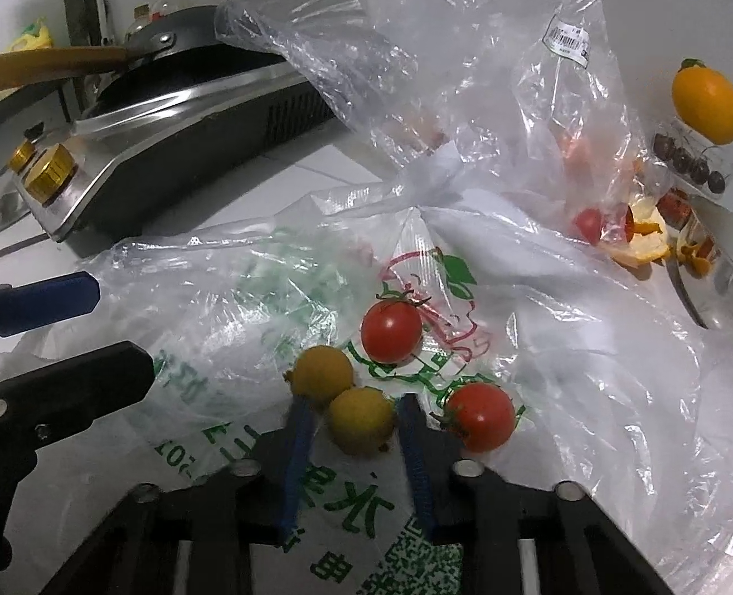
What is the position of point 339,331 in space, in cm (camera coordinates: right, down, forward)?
(-1.3, 1.6, 16.0)

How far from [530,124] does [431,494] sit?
0.19 m

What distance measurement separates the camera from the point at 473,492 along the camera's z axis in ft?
0.22

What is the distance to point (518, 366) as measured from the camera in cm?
12.9

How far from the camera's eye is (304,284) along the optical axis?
6.47 inches

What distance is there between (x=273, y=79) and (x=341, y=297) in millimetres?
208

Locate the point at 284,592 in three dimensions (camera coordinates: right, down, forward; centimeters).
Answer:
(-2.8, 10.4, 8.5)

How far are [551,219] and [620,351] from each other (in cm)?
9.6

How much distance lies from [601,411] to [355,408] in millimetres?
110

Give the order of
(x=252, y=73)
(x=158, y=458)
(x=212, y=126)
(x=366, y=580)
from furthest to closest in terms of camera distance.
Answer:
1. (x=252, y=73)
2. (x=212, y=126)
3. (x=158, y=458)
4. (x=366, y=580)

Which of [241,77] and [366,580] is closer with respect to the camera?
[366,580]

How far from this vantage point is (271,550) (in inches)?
3.80

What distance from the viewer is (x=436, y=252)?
14.6 centimetres

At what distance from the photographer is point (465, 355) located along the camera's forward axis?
14.2 cm

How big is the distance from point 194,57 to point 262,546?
40.2 cm

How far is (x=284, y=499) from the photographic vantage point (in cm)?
6.6

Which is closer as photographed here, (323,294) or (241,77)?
(323,294)

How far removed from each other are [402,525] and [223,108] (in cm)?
26.0

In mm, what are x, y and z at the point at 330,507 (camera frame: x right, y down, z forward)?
(-13, 78, 110)

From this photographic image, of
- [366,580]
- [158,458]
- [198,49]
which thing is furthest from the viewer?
[198,49]

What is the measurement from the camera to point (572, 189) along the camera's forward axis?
0.18 m

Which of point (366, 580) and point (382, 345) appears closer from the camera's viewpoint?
point (366, 580)

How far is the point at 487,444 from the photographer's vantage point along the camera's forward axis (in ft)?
0.37
